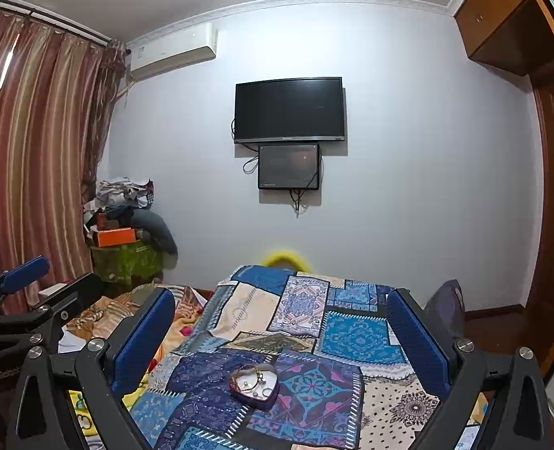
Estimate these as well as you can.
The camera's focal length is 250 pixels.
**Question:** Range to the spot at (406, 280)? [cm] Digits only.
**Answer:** 155.8

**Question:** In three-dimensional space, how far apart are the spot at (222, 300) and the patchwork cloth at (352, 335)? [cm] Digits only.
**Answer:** 45.7

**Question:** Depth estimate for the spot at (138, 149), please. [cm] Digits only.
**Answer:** 188.6

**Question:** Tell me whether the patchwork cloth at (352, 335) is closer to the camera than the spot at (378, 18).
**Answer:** Yes.

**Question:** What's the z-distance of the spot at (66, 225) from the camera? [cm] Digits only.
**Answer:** 141.3

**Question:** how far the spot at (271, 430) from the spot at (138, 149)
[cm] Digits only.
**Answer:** 220.4

